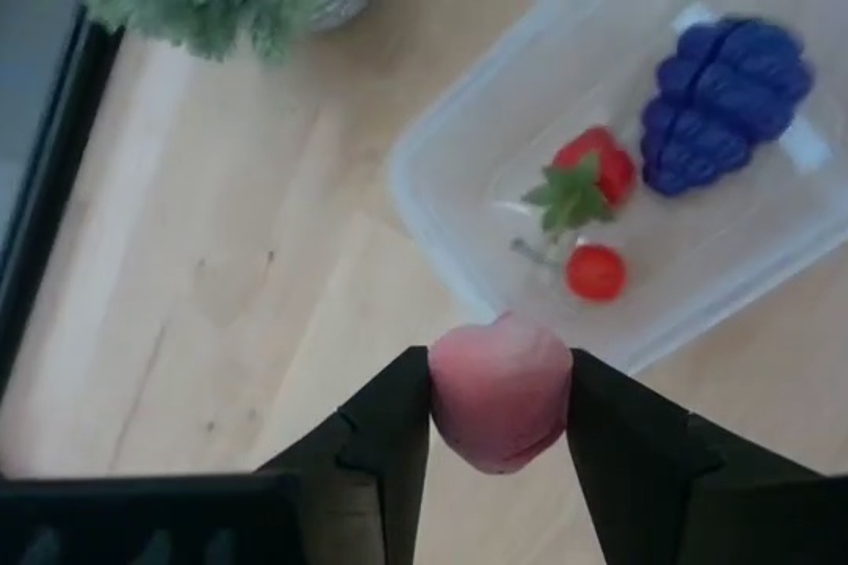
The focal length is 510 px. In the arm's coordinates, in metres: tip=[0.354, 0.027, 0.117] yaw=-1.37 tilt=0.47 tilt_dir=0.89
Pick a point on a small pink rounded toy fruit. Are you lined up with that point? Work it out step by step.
Small pink rounded toy fruit: at (498, 390)
Where the gripper would land: (503, 375)
Gap right in the image ≈ 0.003 m
Gap up in the image ≈ 0.000 m
Image right, in the arm's axes = (cos(yaw), sin(yaw)) = (cos(-1.37), sin(-1.37)) = (0.199, -0.980)
Image up, in the arm's axes = (-sin(yaw), cos(yaw)) = (0.980, 0.199)
Move = gap right × image right + gap up × image up = 0.003 × (0.199, -0.980) + 0.000 × (0.980, 0.199) = (0.001, -0.003) m
New position = tip + move = (0.354, 0.027) + (0.001, -0.003) = (0.355, 0.024) m
Length of the move = √(0.001² + (-0.003)²) = 0.003 m
Lined up (within 0.02 m)? 0.003 < 0.02, so yes
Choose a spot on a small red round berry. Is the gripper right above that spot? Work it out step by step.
Small red round berry: at (594, 272)
Where the gripper would land: (503, 375)
Gap right in the image ≈ 0.014 m
Gap up in the image ≈ 0.025 m
Image right, in the arm's axes = (cos(yaw), sin(yaw)) = (cos(-1.37), sin(-1.37)) = (0.199, -0.980)
Image up, in the arm's axes = (-sin(yaw), cos(yaw)) = (0.980, 0.199)
Move = gap right × image right + gap up × image up = 0.014 × (0.199, -0.980) + 0.025 × (0.980, 0.199) = (0.027, -0.009) m
New position = tip + move = (0.354, 0.027) + (0.027, -0.009) = (0.381, 0.018) m
Length of the move = √(0.027² + (-0.009)²) = 0.028 m
Lined up (within 0.02 m)? 0.028 ≥ 0.02, so no
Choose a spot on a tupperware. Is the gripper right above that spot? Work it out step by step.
Tupperware: at (468, 222)
Where the gripper would land: (503, 375)
Gap right in the image ≈ -0.046 m
Gap up in the image ≈ 0.051 m
Image right, in the arm's axes = (cos(yaw), sin(yaw)) = (cos(-1.37), sin(-1.37)) = (0.199, -0.980)
Image up, in the arm's axes = (-sin(yaw), cos(yaw)) = (0.980, 0.199)
Move = gap right × image right + gap up × image up = -0.046 × (0.199, -0.980) + 0.051 × (0.980, 0.199) = (0.041, 0.055) m
New position = tip + move = (0.354, 0.027) + (0.041, 0.055) = (0.395, 0.082) m
Length of the move = √(0.041² + 0.055²) = 0.069 m
Lined up (within 0.02 m)? 0.069 ≥ 0.02, so no
